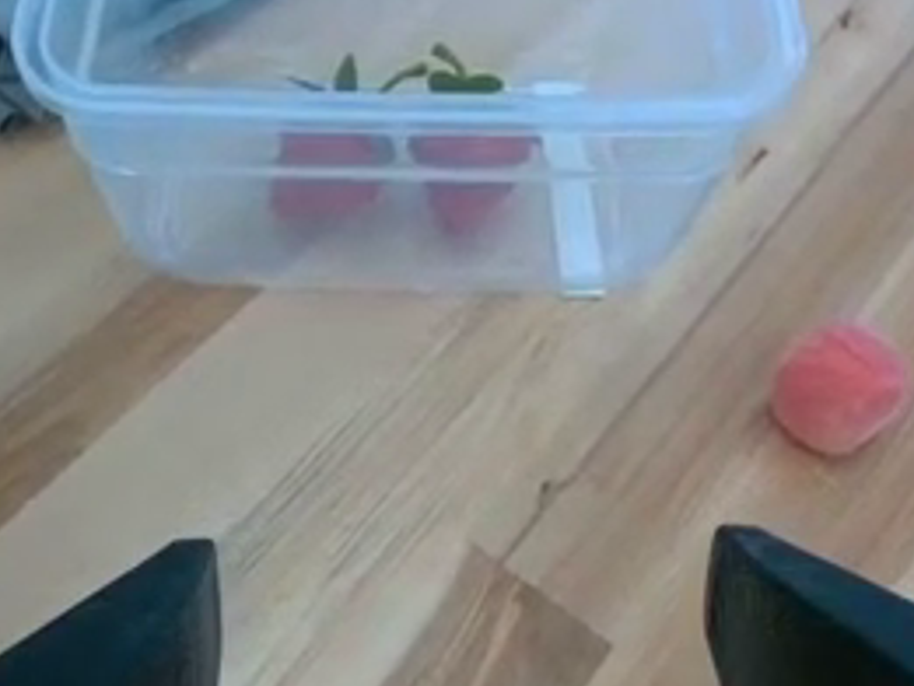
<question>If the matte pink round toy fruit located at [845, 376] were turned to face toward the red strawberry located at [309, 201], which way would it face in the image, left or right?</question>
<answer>left</answer>
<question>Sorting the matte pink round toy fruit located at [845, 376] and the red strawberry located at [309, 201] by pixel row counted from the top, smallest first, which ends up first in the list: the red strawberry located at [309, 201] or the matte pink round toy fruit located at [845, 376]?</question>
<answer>the red strawberry</answer>
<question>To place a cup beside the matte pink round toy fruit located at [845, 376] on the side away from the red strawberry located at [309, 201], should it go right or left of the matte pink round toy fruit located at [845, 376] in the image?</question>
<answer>right</answer>
